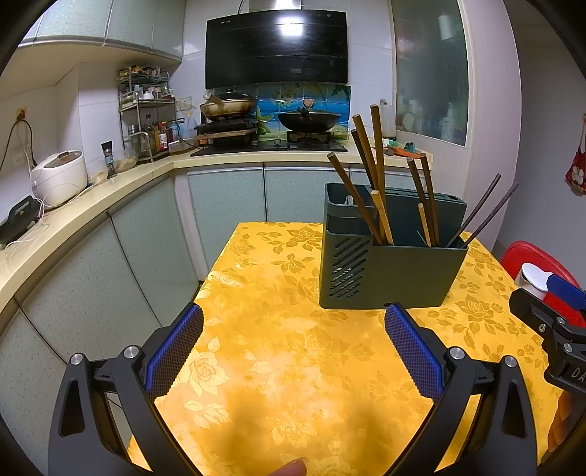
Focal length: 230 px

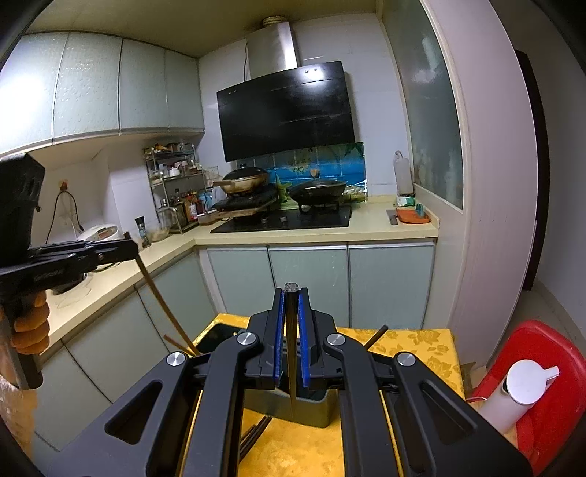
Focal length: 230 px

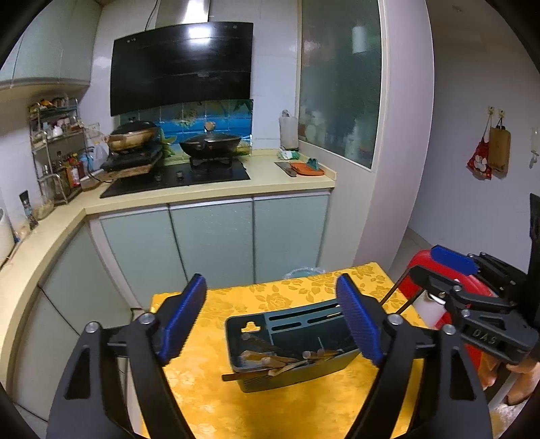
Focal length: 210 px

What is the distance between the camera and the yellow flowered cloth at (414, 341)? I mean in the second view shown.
43.3 centimetres

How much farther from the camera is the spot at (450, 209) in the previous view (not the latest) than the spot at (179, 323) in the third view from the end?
53.9 centimetres

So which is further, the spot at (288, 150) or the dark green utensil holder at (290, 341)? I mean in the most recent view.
the spot at (288, 150)

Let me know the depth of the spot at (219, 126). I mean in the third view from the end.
94.2 centimetres

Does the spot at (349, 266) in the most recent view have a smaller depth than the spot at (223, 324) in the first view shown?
nope

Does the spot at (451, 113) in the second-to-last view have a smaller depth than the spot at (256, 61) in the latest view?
yep

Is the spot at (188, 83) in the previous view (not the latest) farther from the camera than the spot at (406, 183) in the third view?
yep

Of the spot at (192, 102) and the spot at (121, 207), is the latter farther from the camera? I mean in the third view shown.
nope

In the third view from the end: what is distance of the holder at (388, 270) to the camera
27.3 centimetres

